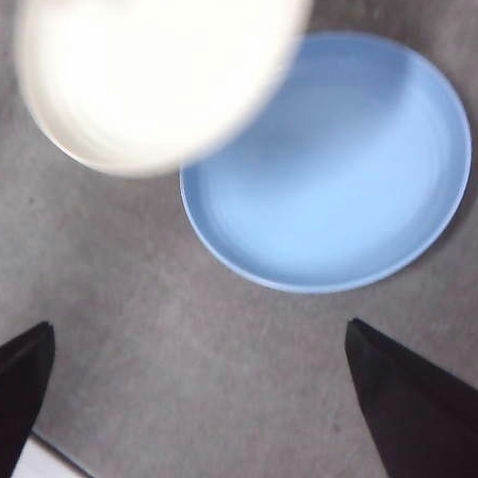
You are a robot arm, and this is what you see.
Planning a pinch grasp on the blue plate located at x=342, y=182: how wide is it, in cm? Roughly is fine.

19 centimetres.

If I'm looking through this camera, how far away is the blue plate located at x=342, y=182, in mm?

347 millimetres.

